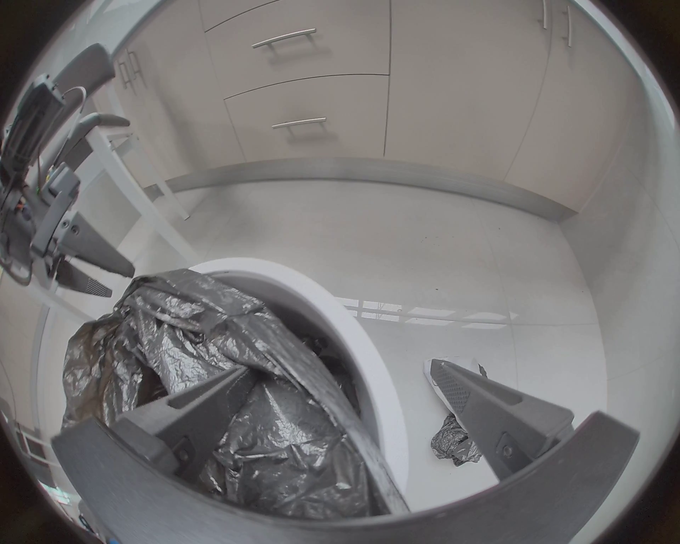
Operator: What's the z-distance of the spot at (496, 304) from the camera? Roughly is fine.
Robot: 33 cm.
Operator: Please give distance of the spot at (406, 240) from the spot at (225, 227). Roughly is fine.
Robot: 54 cm.
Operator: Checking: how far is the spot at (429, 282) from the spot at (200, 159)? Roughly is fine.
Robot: 86 cm.
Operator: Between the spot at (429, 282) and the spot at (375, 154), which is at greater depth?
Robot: The spot at (375, 154).
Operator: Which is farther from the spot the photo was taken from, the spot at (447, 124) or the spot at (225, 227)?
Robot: The spot at (225, 227).
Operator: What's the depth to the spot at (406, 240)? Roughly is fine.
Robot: 44 cm.
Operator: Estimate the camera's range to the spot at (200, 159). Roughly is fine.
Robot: 52 cm.
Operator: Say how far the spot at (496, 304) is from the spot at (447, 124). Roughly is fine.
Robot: 44 cm.
